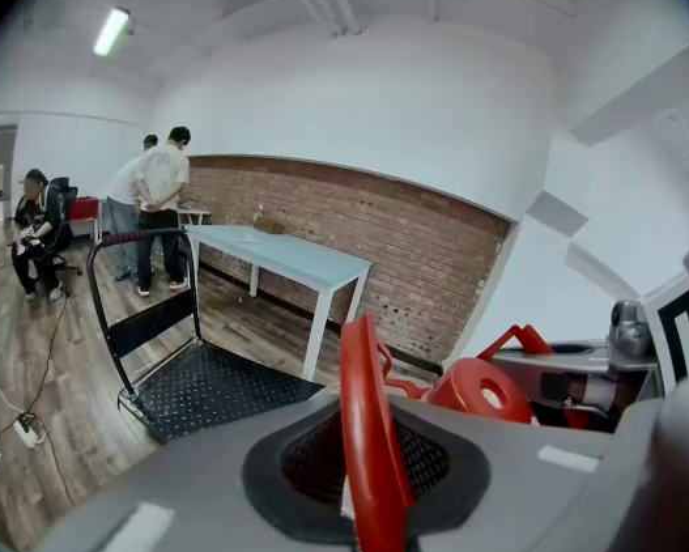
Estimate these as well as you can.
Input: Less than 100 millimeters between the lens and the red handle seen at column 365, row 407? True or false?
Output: true
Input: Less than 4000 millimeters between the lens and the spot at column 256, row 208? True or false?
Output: true
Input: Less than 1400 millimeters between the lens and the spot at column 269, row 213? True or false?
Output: false
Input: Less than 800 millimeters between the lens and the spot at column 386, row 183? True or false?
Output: false
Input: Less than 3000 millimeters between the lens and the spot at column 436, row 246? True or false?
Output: true
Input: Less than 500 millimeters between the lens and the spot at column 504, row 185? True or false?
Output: false
